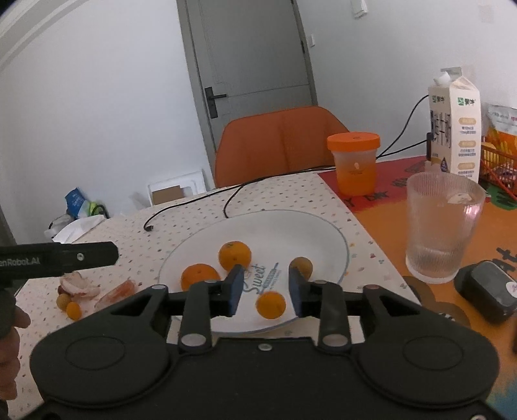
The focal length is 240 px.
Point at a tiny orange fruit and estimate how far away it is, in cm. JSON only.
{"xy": [270, 305], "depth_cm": 16.2}
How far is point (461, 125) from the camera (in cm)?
25.1
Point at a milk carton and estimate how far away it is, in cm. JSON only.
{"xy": [455, 101], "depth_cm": 23.9}
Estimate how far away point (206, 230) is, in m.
0.321
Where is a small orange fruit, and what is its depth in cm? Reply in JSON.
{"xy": [234, 253], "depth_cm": 26.5}
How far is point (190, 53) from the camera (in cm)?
137.0
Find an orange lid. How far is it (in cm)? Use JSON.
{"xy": [343, 142], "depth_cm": 38.0}
